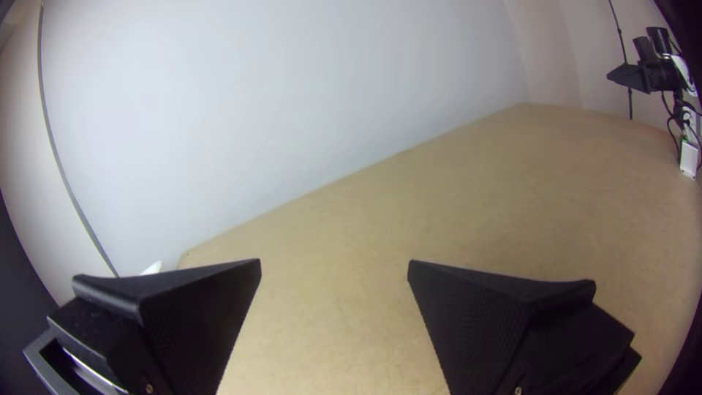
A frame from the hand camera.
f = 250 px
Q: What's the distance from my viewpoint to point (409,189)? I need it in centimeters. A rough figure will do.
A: 40 centimeters.
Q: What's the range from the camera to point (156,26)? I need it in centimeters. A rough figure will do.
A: 42 centimeters.
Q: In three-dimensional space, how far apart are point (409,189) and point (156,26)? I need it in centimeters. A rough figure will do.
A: 73 centimeters.
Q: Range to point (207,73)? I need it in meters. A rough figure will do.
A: 0.52 meters.
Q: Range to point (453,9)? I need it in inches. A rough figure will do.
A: 25 inches.
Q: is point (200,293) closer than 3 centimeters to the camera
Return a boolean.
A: False
